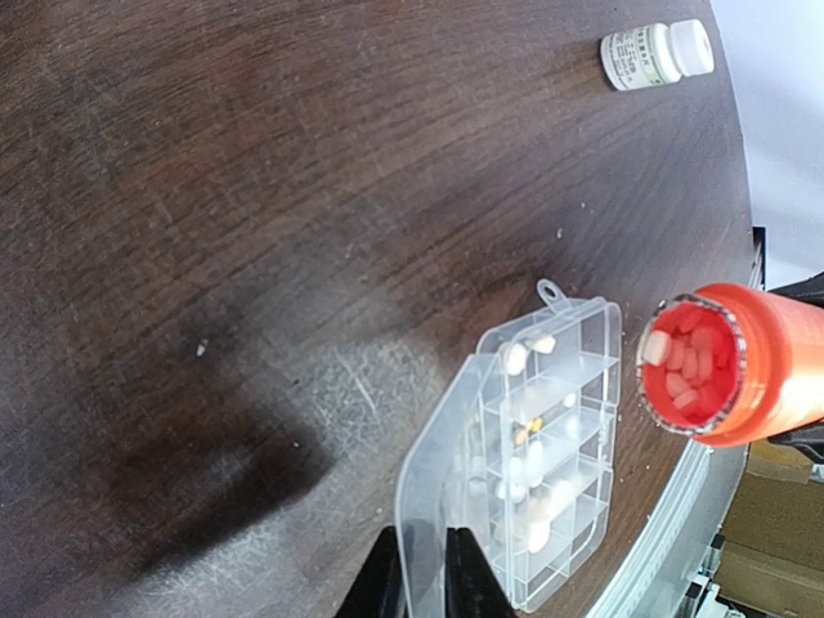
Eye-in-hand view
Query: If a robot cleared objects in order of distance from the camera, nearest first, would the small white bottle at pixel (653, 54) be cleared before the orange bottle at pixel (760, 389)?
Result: No.
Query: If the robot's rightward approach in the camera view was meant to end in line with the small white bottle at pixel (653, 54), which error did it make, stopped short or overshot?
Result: Stopped short.
